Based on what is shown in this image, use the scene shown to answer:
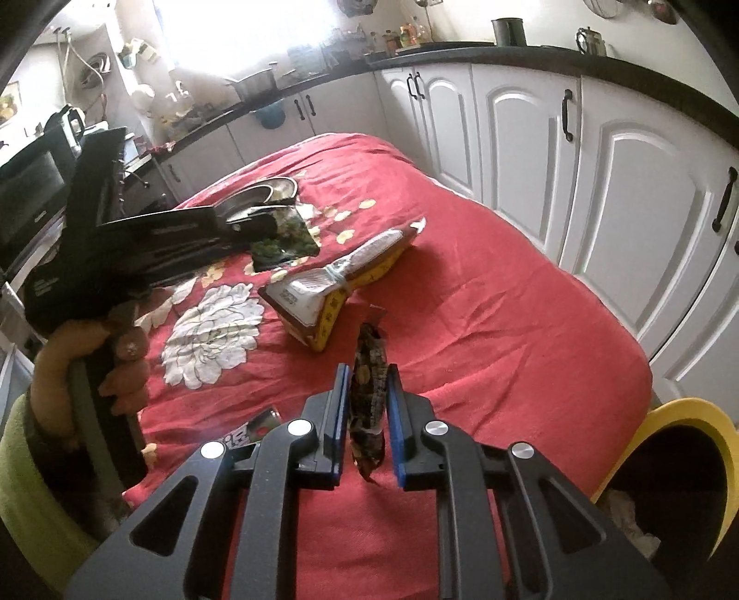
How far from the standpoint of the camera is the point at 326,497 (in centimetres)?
12.1

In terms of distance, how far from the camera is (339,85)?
1.187m

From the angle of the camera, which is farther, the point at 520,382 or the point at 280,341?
the point at 280,341

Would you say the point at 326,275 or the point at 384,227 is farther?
the point at 384,227

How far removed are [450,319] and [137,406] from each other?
7.96 inches

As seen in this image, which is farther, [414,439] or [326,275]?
[326,275]

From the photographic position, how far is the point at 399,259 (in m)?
0.219

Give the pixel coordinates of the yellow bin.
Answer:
(683, 415)

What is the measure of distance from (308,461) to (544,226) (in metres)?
0.874

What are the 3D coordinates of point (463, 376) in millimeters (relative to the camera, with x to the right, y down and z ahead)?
(53, 41, 149)

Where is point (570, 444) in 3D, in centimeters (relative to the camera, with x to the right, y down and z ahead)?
(10.6, 7.4, 10.6)

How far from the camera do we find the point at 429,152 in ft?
3.864

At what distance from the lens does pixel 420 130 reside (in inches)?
45.14

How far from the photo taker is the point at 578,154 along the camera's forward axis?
1.471 ft

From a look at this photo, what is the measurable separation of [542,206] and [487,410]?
770mm

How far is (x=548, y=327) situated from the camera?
0.494ft

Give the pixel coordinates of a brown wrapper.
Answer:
[368, 393]

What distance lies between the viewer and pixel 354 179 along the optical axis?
0.327 meters

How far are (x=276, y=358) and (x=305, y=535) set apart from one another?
0.397 feet
